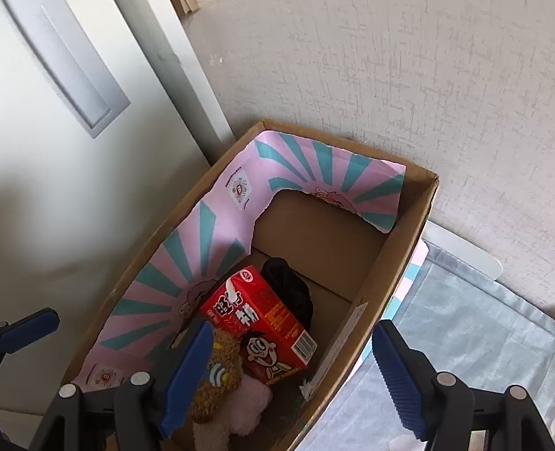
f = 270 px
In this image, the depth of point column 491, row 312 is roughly 18.0 centimeters.
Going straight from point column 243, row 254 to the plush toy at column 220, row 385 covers 13.4 centimeters.
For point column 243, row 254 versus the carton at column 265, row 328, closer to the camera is the carton at column 265, row 328.
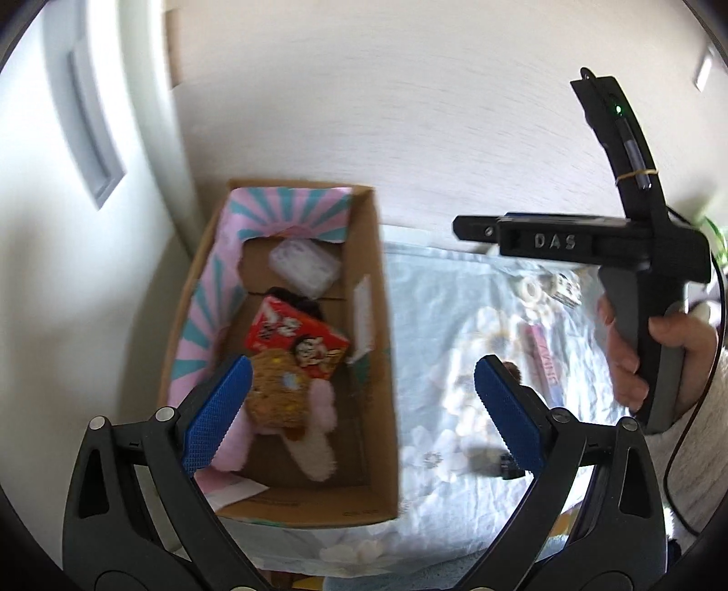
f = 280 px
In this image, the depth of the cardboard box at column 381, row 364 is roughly 21.0 centimeters.
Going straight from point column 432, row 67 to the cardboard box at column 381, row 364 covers 25.8 centimeters.
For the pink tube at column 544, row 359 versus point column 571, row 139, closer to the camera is point column 571, row 139.
